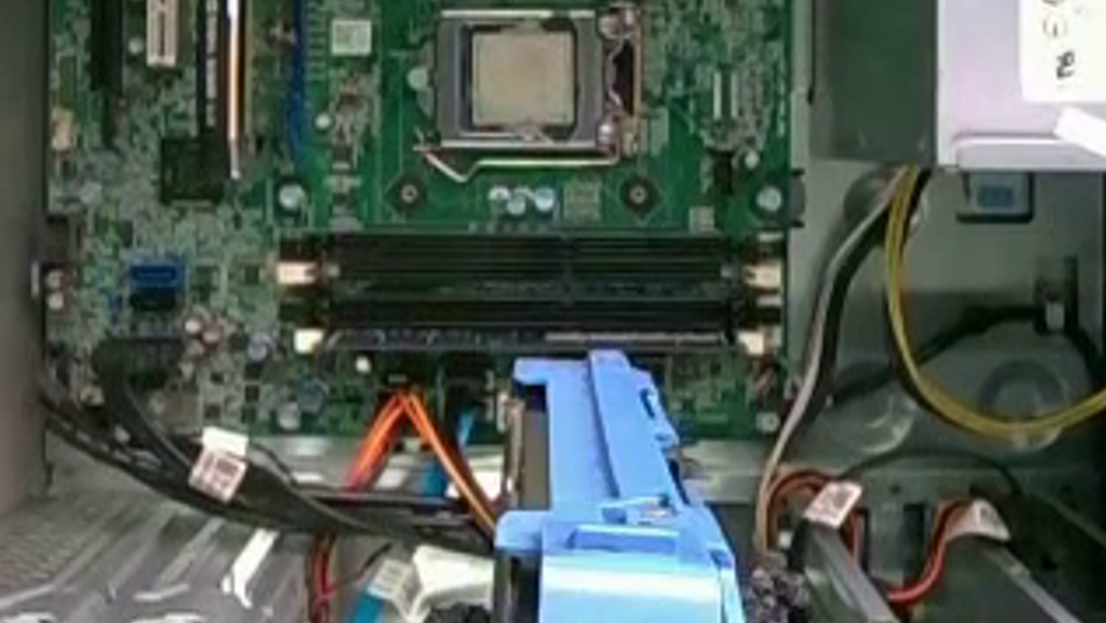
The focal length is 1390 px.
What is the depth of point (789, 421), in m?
0.441
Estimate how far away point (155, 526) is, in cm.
41.1
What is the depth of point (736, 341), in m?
0.439
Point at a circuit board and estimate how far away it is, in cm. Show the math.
Location: (421, 36)
Edges: (50, 62), (789, 75)
Size in pixels = sqrt((789 - 50)**2 + (75 - 62)**2) = 739 px
Physical size ~ 24.1 cm
Depth = focal length * physical size / size in pixels = 1390 * 24.1 / 739 = 45.3 cm
